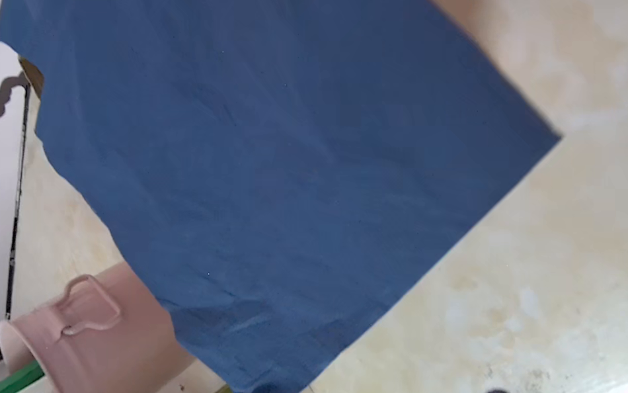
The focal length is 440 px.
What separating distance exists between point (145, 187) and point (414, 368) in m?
0.166

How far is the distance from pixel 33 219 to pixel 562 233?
573 millimetres

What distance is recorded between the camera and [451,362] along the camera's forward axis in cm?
22.7

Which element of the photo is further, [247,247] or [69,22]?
[69,22]

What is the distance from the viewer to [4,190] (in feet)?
1.937

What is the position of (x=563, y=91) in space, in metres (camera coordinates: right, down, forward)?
(0.089, -0.035, 0.154)

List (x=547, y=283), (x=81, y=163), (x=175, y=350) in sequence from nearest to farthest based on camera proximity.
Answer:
(x=547, y=283), (x=81, y=163), (x=175, y=350)

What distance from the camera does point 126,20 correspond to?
0.658ft

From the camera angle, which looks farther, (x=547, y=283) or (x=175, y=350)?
(x=175, y=350)

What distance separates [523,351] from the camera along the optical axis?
0.658 ft

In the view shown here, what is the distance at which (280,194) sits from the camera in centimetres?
16.2

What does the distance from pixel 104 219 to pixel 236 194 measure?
0.103 m

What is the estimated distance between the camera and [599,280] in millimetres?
169

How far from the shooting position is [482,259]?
0.197 meters

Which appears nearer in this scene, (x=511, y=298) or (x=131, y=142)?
(x=511, y=298)

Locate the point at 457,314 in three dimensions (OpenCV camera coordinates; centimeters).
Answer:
(6.9, 5.2, 21.5)

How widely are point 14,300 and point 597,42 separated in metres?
0.815

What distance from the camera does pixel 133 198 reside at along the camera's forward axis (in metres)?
0.227

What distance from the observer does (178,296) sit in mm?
223

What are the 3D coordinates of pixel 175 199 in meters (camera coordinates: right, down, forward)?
(-0.064, 0.000, 0.209)

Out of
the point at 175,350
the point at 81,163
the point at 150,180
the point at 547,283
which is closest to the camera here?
the point at 547,283

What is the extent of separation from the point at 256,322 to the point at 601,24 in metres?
0.166

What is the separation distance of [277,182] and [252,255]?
37mm
